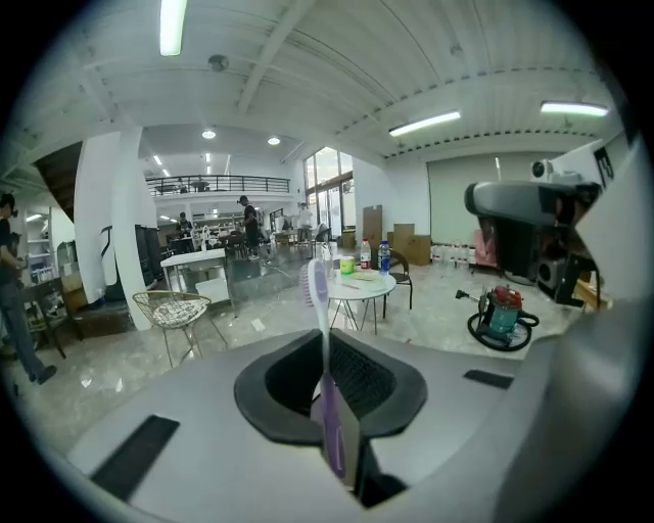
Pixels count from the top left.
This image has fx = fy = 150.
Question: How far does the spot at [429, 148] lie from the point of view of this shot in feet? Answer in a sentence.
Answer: The spot at [429, 148] sits about 9.2 ft away.

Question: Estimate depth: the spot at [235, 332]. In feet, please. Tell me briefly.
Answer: Approximately 4.5 ft.

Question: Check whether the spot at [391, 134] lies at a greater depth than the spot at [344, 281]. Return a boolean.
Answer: True

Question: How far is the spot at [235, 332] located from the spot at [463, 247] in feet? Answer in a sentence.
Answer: It comes to 14.3 ft.

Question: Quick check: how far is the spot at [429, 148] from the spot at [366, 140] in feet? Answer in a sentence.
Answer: It's about 5.3 ft.

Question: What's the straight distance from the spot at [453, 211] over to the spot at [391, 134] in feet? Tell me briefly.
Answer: Somewhere around 7.8 ft.

